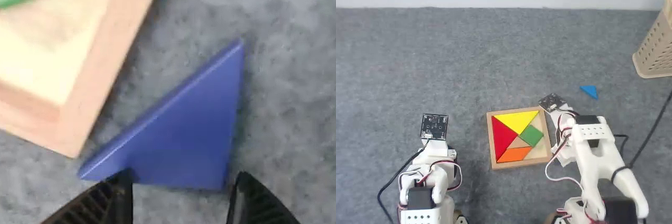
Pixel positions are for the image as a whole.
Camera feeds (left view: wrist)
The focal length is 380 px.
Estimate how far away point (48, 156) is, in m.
0.127
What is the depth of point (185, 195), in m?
0.131
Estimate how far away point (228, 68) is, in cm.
10.3
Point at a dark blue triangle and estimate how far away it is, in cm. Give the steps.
Location: (183, 139)
Opposite edges: (156, 104), (223, 186)
Size in pixels = √((223 - 156)² + (186 - 104)²) = 106 px
Real size ≈ 3.3 cm
Distance from the camera = focal length × real size / size in pixels = 380 × 3.3 / 106 = 11.8 cm
